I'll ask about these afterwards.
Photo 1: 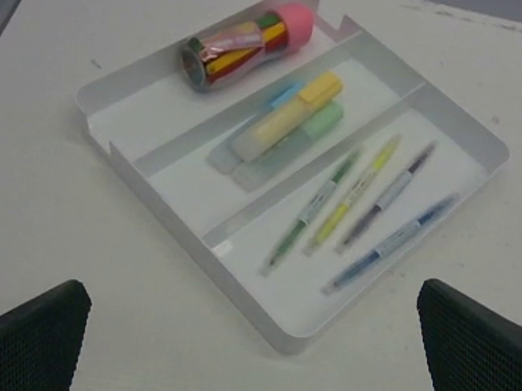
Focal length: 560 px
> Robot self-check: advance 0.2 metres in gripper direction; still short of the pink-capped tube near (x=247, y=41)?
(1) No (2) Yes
2
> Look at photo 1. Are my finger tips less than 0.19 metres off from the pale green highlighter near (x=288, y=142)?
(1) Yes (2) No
2
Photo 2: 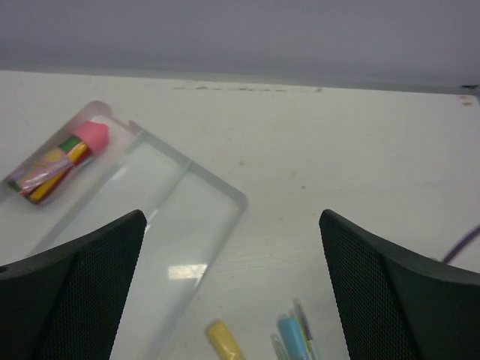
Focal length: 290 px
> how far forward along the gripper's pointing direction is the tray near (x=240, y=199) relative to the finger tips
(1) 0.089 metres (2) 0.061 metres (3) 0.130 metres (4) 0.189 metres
4
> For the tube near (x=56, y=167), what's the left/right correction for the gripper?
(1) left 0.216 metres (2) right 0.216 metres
1
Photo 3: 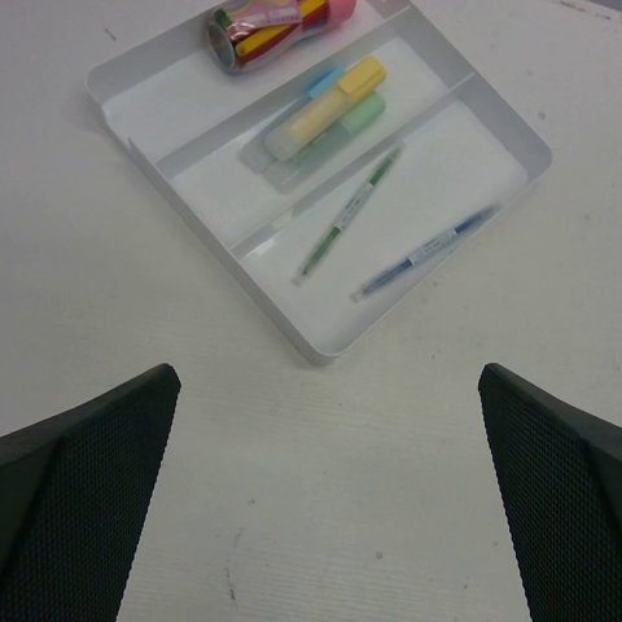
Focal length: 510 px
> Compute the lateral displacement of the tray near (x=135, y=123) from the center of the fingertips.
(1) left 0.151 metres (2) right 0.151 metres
1
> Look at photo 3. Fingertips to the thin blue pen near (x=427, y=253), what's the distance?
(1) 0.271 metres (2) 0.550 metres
1
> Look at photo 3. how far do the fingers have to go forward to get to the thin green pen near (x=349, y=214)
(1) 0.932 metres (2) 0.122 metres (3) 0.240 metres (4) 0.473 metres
3
